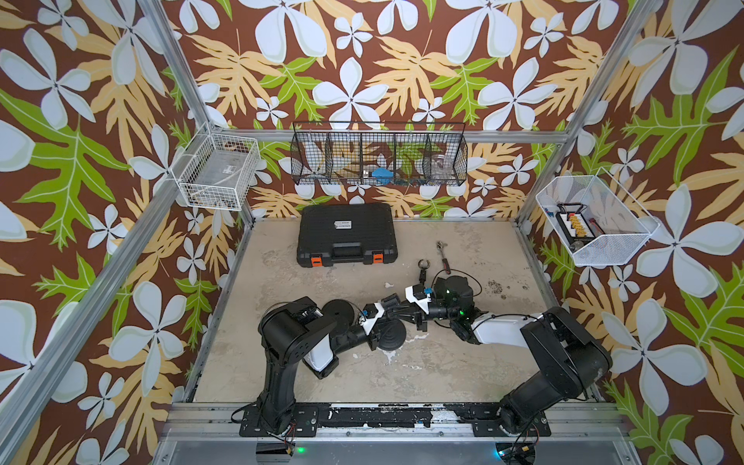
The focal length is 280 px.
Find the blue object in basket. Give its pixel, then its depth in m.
(383, 176), 0.965 m
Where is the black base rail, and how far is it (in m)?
(280, 419), 0.654 m
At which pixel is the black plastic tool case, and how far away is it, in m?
(328, 233), 1.087 m
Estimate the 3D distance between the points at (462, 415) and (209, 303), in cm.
86.8
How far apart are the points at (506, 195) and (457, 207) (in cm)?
20.0
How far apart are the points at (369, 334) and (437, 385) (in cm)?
25.6
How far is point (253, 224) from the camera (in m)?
1.248
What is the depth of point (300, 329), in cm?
52.9
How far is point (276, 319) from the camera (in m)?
0.533
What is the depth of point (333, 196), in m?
1.190
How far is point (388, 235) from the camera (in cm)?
107.8
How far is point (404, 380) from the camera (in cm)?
82.9
